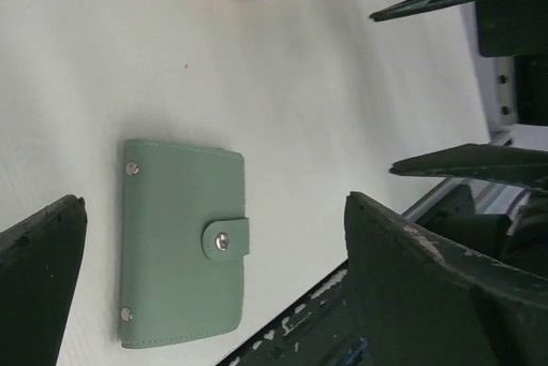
Given the gripper's current pointing direction, how far ahead of the fingertips is the sage-green card holder at x=184, y=242 in centimeters? No need to be exact. Digits only.

4

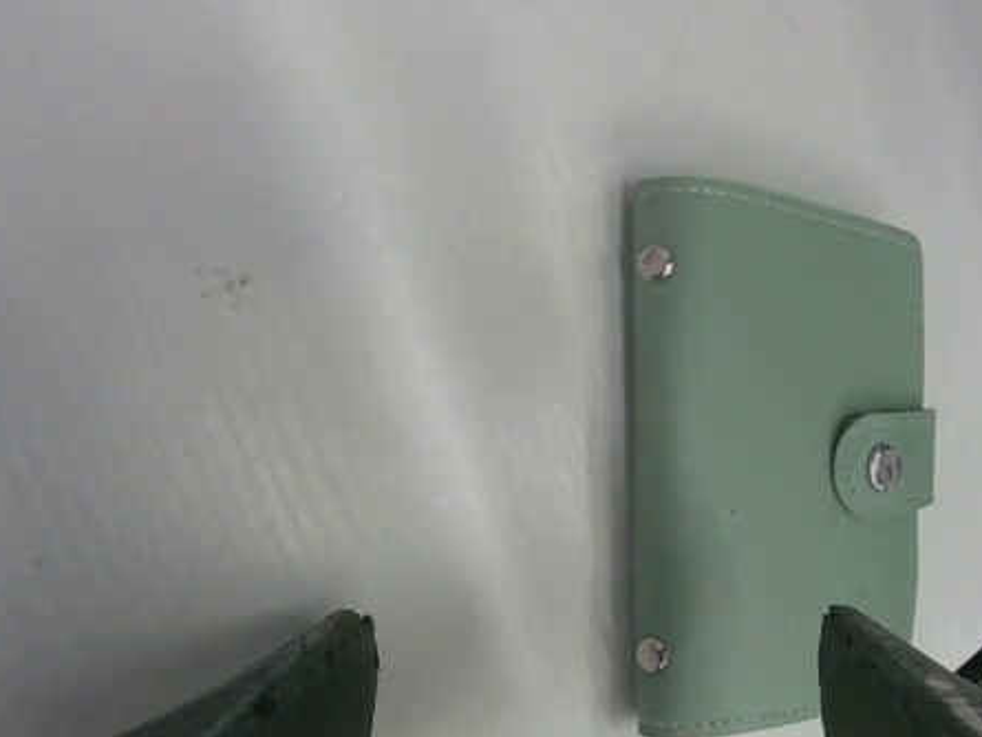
Given the gripper's current pointing direction, how far ahead of the fingertips is the sage-green card holder at x=780, y=466 in centimeters? No need to be exact. Digits only.

5

